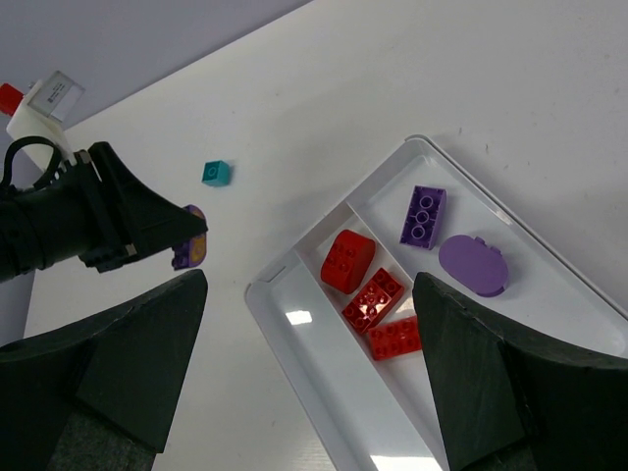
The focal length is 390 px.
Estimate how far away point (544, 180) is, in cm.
36.5
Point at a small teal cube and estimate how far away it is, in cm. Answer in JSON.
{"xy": [218, 174], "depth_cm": 54.3}
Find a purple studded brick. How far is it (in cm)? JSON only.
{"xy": [423, 216], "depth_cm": 39.2}
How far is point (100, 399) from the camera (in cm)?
8.1
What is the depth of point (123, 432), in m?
0.091
